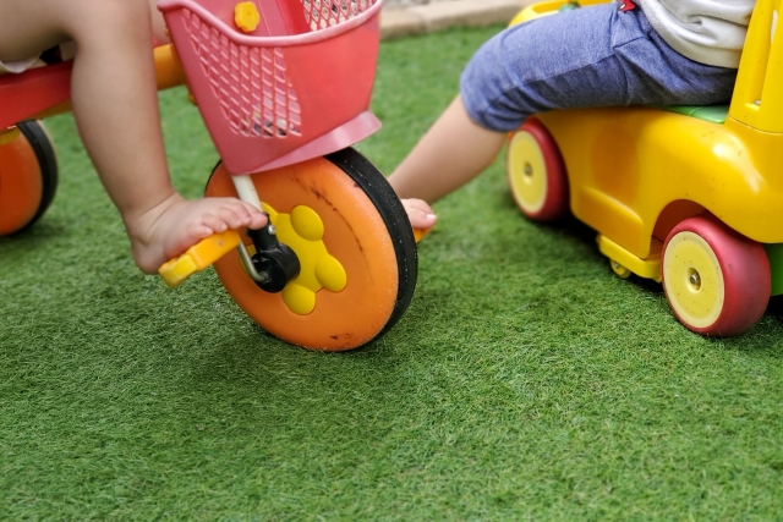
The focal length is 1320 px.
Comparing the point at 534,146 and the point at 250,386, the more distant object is the point at 534,146.
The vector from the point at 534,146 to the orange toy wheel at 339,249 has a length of 41 cm.
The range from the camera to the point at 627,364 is 132 cm.
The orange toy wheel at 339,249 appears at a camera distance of 130 cm.
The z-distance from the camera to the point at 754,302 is 131 cm.
